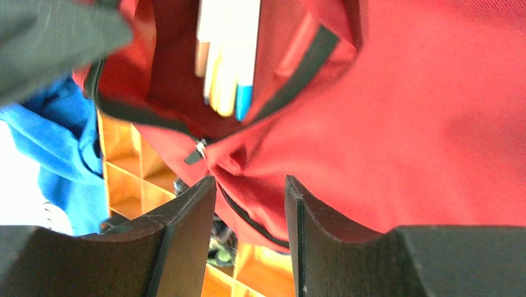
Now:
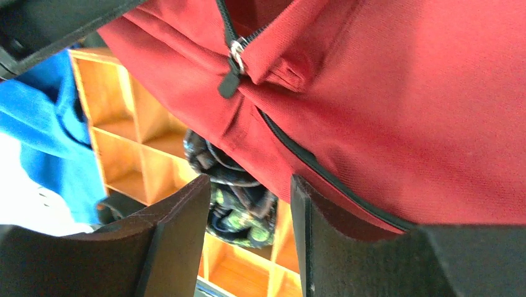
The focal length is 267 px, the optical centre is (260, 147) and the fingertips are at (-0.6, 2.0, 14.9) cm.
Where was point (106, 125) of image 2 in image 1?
[116, 160]
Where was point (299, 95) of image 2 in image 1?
[237, 177]
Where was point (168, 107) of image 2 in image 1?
[165, 160]
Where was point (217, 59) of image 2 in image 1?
[189, 144]
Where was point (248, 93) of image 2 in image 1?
[210, 168]
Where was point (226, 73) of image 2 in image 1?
[192, 152]
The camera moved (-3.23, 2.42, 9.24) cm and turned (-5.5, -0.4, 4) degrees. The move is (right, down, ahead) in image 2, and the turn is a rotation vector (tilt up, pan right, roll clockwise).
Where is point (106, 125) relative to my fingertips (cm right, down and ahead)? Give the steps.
Match in image 1: (116, 160)
Lens distortion: small, but the shift is too small to rely on once the turn is undone
Depth ≈ 32.7 cm
Right of the camera = (x - centre x) * depth / focal length = (106 - 260) * 32.7 / 267 = -18.9 cm
Down from the camera = (y - centre y) * depth / focal length = (125 - 147) * 32.7 / 267 = -2.7 cm
From the fingertips = (right, down, depth) - fingertips = (-18.9, -2.7, 32.7) - (-0.6, 2.0, 14.9) = (-18.3, -4.7, 17.8) cm
Between the fingers? no
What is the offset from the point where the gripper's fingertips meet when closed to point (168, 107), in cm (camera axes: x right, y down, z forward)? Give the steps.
Match in image 1: (165, 160)
Lens distortion: small
Corrected for the turn = (165, 160) rotated by (5.5, 0.4, -4) degrees = (167, 141)
Shift in y = 141 - 107 = 34 px
Pixels from centre = 141 - 147 = -6 px
Depth = (focal length * move down - pixels from centre * move ahead) / shift = (267 * 2.42 - (-6) * 9.24) / 34 = (646.14 - (-55.44)) / 34 = 701.58 / 34 = 20.6 cm
Right of the camera = (x - centre x) * depth / focal length = (168 - 260) * 20.6 / 267 = -7.1 cm
Down from the camera = (y - centre y) * depth / focal length = (107 - 147) * 20.6 / 267 = -3.1 cm
From the fingertips = (right, down, depth) - fingertips = (-7.1, -3.1, 20.6) - (-0.6, 2.0, 14.9) = (-6.5, -5.1, 5.7) cm
Between the fingers? no
